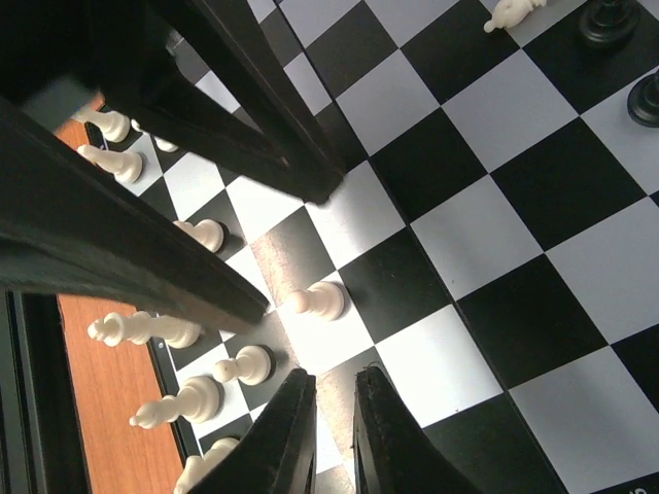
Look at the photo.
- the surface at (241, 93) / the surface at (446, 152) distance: 7.9 centimeters
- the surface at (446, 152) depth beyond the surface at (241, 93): 4.9 centimeters
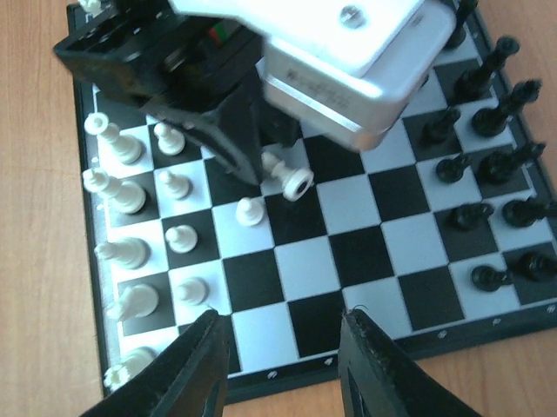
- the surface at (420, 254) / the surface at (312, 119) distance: 13.1 centimeters
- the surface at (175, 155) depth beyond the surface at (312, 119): 11.2 centimeters
